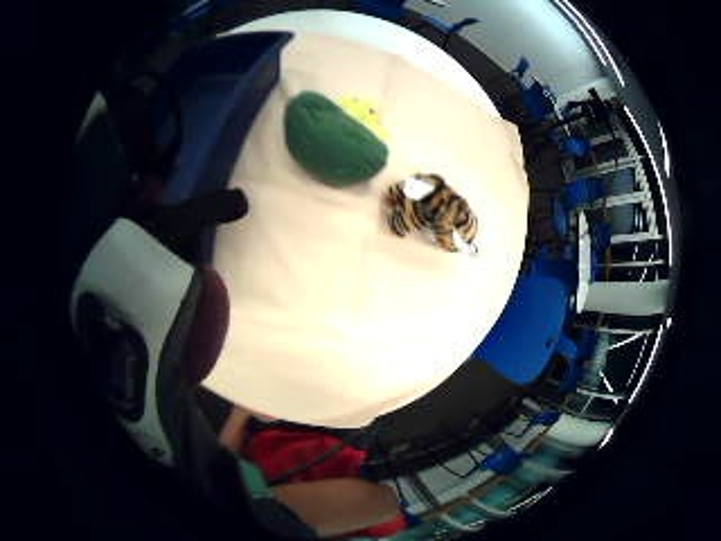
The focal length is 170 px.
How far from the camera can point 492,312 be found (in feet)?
1.156

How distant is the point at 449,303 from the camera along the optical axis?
0.308 metres

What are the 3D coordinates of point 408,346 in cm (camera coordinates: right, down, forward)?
(7.8, 15.5, 28.3)

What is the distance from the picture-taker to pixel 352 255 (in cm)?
24.4

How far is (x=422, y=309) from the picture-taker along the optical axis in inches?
11.37

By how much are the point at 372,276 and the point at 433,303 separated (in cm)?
13.3

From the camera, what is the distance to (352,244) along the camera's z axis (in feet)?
0.795

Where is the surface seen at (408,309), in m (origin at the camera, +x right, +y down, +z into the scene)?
(0.073, 0.085, 0.280)

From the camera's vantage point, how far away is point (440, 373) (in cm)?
30.6

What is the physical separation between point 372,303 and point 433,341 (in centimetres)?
15.9

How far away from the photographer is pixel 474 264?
1.073ft

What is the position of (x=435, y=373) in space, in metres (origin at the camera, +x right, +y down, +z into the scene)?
(0.149, 0.240, 0.303)

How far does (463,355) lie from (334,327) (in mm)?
304

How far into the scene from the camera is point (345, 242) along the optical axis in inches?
9.41

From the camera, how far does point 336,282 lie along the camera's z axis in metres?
0.238
